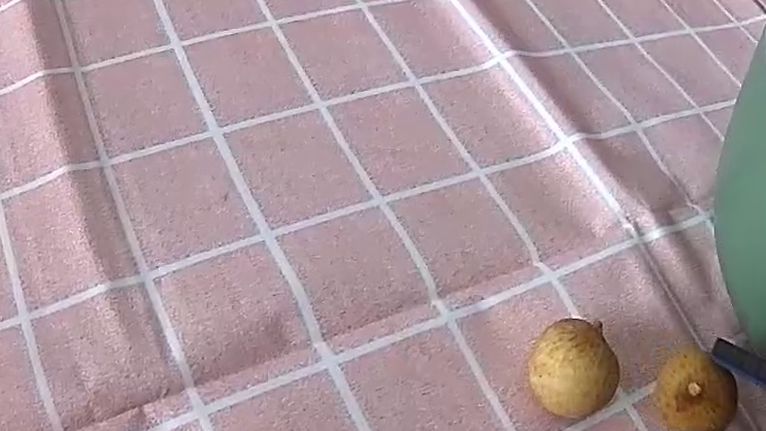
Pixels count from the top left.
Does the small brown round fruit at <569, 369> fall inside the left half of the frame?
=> no
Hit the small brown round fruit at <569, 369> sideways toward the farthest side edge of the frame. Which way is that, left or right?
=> left
